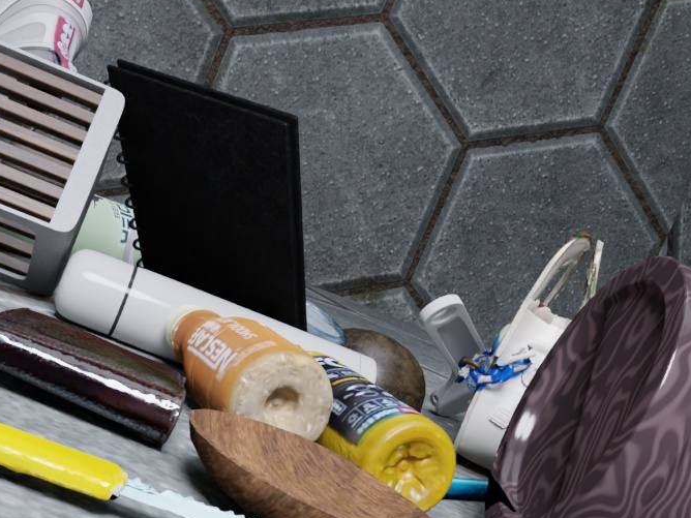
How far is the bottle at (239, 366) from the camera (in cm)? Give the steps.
Opposite edges: (169, 344), (332, 393)
Actual size across the view ≈ 9.8 cm
Size in the image = √((332 - 169)² + (393 - 344)²) = 170 px
Focal length ≈ 950 px
Distance = focal length × actual size / size in the image = 950 × 9.8 / 170 = 54.8 cm
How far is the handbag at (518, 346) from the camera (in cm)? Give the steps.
Opposite edges: (591, 237), (462, 458)
Actual size across the view ≈ 20.2 cm
Size in the image = √((591 - 462)² + (458 - 237)²) = 256 px
Distance = focal length × actual size / size in the image = 950 × 20.2 / 256 = 75.0 cm
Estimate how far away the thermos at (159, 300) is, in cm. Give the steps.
Opposite edges: (67, 259), (378, 381)
Actual size across the view ≈ 23.0 cm
Size in the image = √((378 - 67)² + (381 - 259)²) = 334 px
Distance = focal length × actual size / size in the image = 950 × 23.0 / 334 = 65.4 cm
